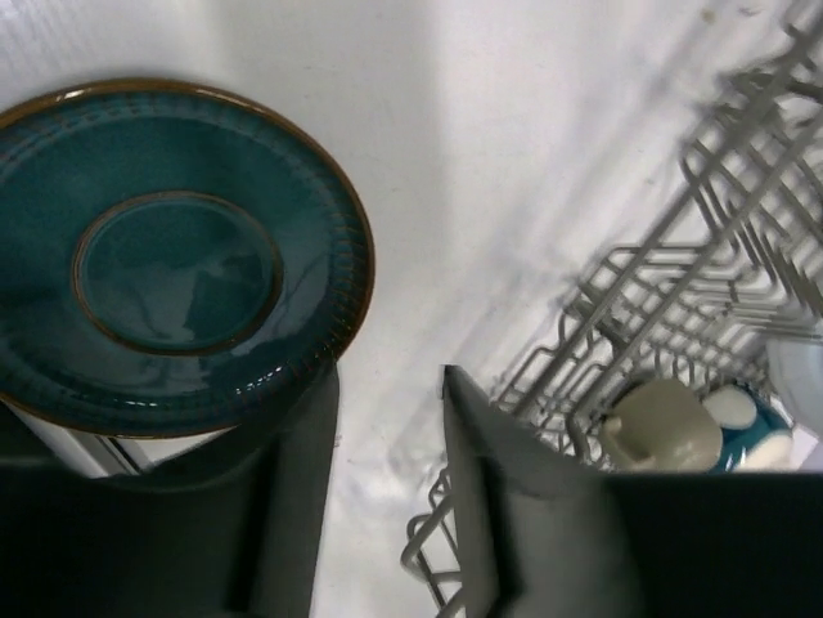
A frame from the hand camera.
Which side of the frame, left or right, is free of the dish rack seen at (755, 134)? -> Left
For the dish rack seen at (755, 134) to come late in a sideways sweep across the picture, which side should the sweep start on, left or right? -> Left
